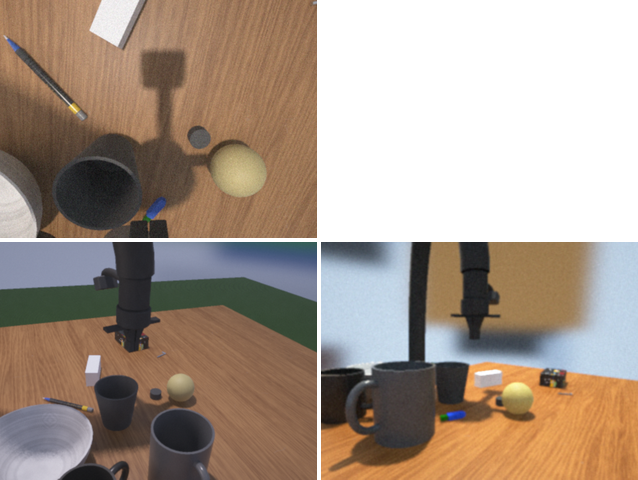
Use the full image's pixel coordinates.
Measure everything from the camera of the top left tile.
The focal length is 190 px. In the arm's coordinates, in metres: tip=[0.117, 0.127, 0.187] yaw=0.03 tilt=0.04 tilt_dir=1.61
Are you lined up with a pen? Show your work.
Pen: at (47, 80)
Going straight down, the gripper lands at: (146, 138)
Error right in the image ≈ -0.100 m
Error up in the image ≈ 0.072 m
Image right, in the arm's axes = (cos(yaw), sin(yaw)) = (cos(0.03), sin(0.03)) = (1.000, 0.030)
Image up, in the arm's axes = (-sin(yaw), cos(yaw)) = (-0.030, 1.000)
Move = error right * image right + error up * image up = -0.100 * (1.000, 0.030) + 0.072 * (-0.030, 1.000) = (-0.102, 0.069) m
New position = tip + move = (0.117, 0.127) + (-0.102, 0.069) = (0.015, 0.196) m
Distance to move = sqrt((-0.102)^2 + 0.069^2) = 0.123 m
Lined up (within 0.02 m)? 0.123 >= 0.02, so no
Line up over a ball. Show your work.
Ball: at (238, 171)
Going straight down, the gripper lands at: (146, 138)
Error right in the image ≈ 0.091 m
Error up in the image ≈ -0.017 m
Image right, in the arm's axes = (cos(yaw), sin(yaw)) = (cos(0.03), sin(0.03)) = (1.000, 0.030)
Image up, in the arm's axes = (-sin(yaw), cos(yaw)) = (-0.030, 1.000)
Move = error right * image right + error up * image up = 0.091 * (1.000, 0.030) + (-0.017) * (-0.030, 1.000) = (0.092, -0.014) m
New position = tip + move = (0.117, 0.127) + (0.092, -0.014) = (0.209, 0.113) m
Distance to move = sqrt(0.092^2 + (-0.014)^2) = 0.093 m
Lined up before moving (within 0.02 m)? 0.093 >= 0.02, so no
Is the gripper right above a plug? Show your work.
Plug: at (154, 208)
Going straight down, the gripper lands at: (146, 138)
Error right in the image ≈ 0.009 m
Error up in the image ≈ -0.096 m
Image right, in the arm's axes = (cos(yaw), sin(yaw)) = (cos(0.03), sin(0.03)) = (1.000, 0.030)
Image up, in the arm's axes = (-sin(yaw), cos(yaw)) = (-0.030, 1.000)
Move = error right * image right + error up * image up = 0.009 * (1.000, 0.030) + (-0.096) * (-0.030, 1.000) = (0.012, -0.096) m
New position = tip + move = (0.117, 0.127) + (0.012, -0.096) = (0.129, 0.031) m
Distance to move = sqrt(0.012^2 + (-0.096)^2) = 0.097 m
Lined up (within 0.02 m)? 0.097 >= 0.02, so no
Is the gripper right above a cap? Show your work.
Cap: at (199, 137)
Going straight down, the gripper lands at: (146, 138)
Error right in the image ≈ 0.060 m
Error up in the image ≈ 0.004 m
Image right, in the arm's axes = (cos(yaw), sin(yaw)) = (cos(0.03), sin(0.03)) = (1.000, 0.030)
Image up, in the arm's axes = (-sin(yaw), cos(yaw)) = (-0.030, 1.000)
Move = error right * image right + error up * image up = 0.060 * (1.000, 0.030) + 0.004 * (-0.030, 1.000) = (0.060, 0.006) m
New position = tip + move = (0.117, 0.127) + (0.060, 0.006) = (0.177, 0.133) m
Distance to move = sqrt(0.060^2 + 0.006^2) = 0.060 m
Lined up (within 0.02 m)? 0.060 >= 0.02, so no
